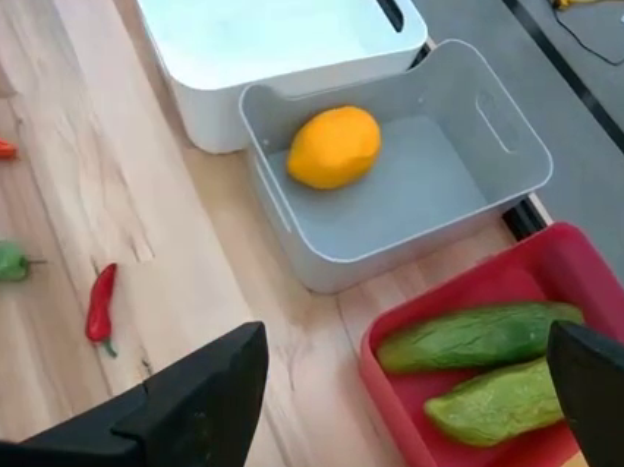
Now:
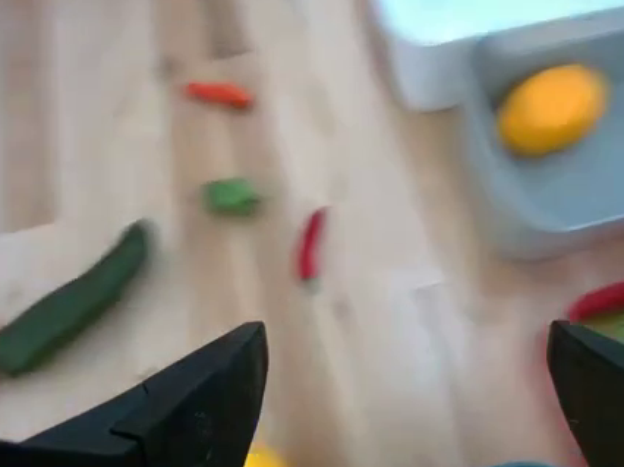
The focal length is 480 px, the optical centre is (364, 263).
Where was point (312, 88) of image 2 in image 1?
[90, 135]
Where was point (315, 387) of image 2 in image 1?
hidden
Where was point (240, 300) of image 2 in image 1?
[22, 374]
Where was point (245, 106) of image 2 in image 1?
[6, 157]
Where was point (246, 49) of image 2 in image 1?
[2, 93]
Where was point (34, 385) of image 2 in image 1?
out of view
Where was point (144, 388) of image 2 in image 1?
on the gripper
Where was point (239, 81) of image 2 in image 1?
out of view
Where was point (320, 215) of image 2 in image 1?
[110, 271]
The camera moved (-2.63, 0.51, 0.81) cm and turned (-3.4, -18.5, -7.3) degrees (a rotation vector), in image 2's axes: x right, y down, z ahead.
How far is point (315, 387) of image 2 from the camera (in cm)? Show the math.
Match in image 1: hidden, so can't triangulate
Depth ≈ 30.9 cm
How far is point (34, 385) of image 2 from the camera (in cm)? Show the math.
Match in image 1: out of view, so can't triangulate
Depth ≈ 31.2 cm
